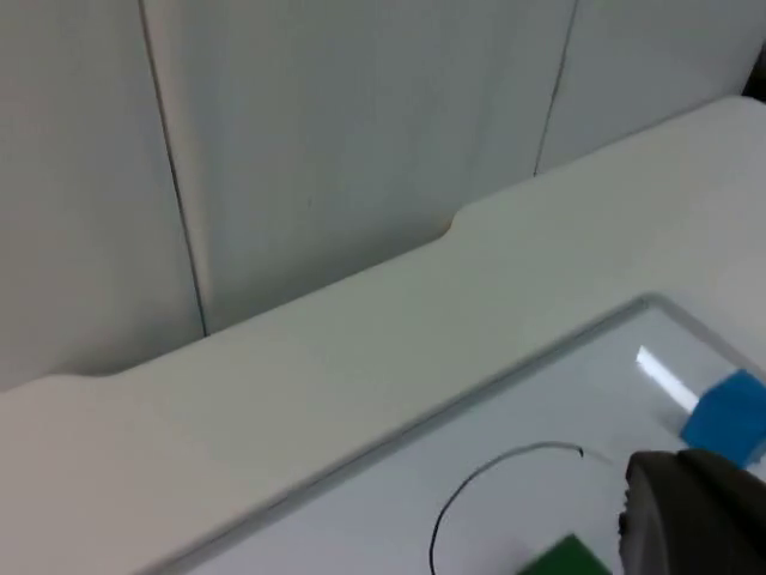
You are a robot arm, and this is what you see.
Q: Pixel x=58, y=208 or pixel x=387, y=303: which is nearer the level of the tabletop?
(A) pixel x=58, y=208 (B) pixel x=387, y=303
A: (B) pixel x=387, y=303
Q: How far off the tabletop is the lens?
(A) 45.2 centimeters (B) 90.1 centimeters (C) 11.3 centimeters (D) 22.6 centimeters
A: (A) 45.2 centimeters
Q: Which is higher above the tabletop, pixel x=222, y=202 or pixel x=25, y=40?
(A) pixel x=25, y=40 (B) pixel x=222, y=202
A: (A) pixel x=25, y=40
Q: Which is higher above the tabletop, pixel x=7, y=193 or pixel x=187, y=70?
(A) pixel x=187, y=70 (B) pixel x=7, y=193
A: (A) pixel x=187, y=70
